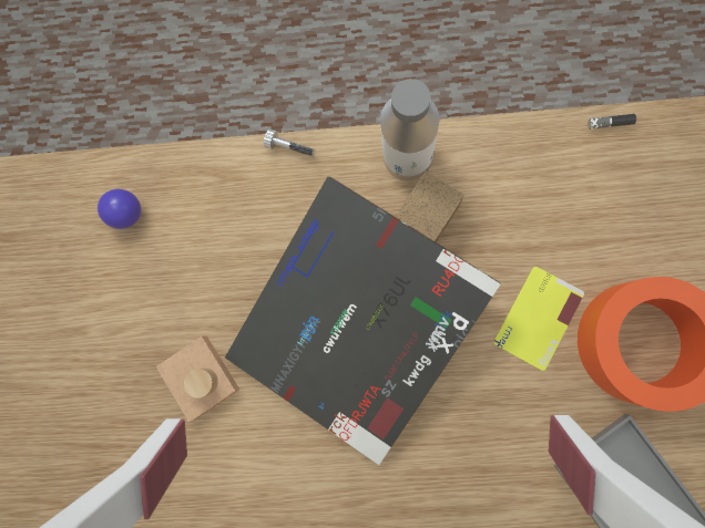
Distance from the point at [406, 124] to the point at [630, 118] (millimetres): 250
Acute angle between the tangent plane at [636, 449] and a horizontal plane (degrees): 0
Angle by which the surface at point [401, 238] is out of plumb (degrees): 74
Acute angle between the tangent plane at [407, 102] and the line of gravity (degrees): 90
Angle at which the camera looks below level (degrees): 81
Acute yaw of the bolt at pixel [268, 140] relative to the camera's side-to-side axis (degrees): 19
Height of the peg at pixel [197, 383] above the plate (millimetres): 16
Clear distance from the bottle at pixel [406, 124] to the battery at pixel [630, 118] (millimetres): 157
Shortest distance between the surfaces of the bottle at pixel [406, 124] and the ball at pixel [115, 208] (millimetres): 248
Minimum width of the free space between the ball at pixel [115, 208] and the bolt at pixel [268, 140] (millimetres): 136
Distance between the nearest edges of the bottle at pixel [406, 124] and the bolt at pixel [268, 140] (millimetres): 69
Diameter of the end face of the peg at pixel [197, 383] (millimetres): 26
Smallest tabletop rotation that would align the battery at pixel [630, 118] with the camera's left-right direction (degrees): 5
